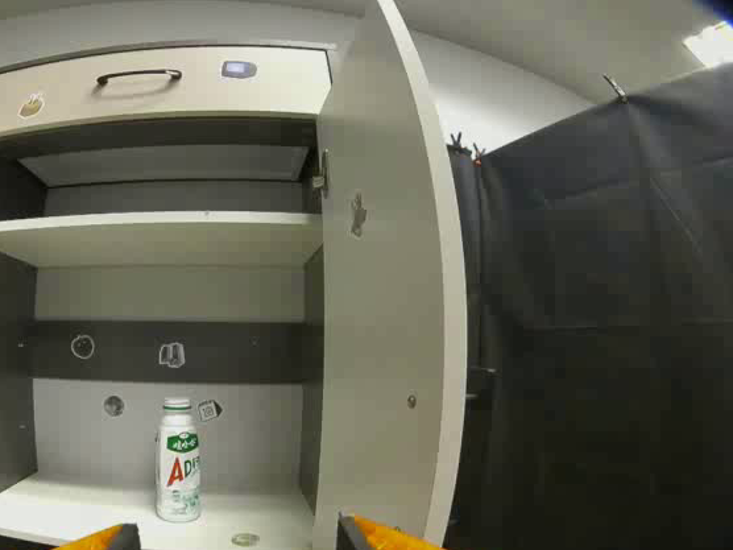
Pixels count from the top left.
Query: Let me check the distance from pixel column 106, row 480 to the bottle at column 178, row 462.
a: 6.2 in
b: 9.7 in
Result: b
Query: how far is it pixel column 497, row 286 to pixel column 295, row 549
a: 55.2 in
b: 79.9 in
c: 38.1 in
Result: c
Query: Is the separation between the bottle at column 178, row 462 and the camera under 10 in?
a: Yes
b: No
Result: b
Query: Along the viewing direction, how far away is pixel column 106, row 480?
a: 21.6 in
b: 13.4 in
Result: a
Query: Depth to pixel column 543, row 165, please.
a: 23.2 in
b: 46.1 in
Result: b
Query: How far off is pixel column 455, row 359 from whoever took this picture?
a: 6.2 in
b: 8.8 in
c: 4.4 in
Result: b
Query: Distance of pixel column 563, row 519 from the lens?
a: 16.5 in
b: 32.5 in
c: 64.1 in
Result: b
